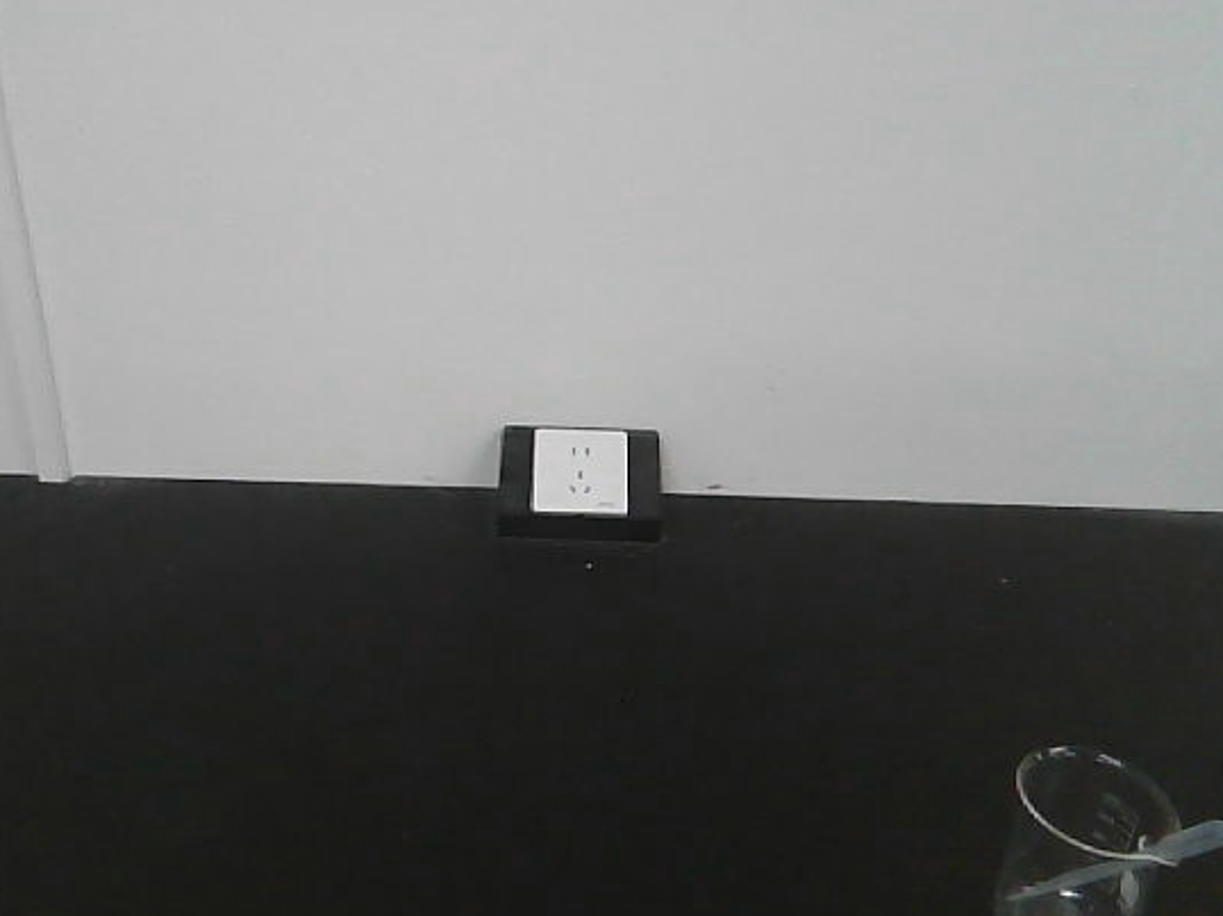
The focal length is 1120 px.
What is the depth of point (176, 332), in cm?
103.2
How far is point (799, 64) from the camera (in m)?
0.909
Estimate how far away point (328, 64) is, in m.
0.925
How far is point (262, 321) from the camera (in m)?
1.020
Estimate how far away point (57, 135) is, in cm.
96.8
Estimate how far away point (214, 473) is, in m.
1.087
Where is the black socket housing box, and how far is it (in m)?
(558, 485), 0.998 m
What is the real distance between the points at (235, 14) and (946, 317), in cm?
66.3
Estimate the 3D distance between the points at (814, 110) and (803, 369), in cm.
22.7
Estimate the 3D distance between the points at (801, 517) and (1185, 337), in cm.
36.5
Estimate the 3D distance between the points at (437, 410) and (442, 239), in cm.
16.4
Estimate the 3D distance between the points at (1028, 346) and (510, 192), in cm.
48.1
